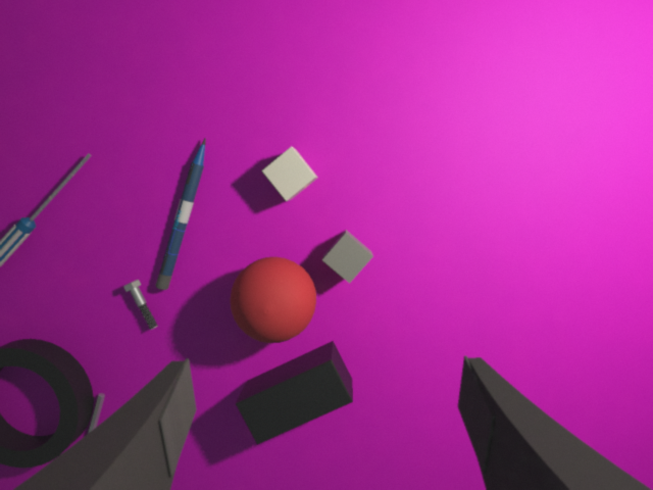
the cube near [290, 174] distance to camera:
0.348 meters
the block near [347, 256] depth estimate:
0.355 meters
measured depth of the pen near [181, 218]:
0.375 meters
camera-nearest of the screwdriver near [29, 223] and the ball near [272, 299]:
the ball
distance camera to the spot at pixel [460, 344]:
0.389 meters
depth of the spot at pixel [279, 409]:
0.355 meters
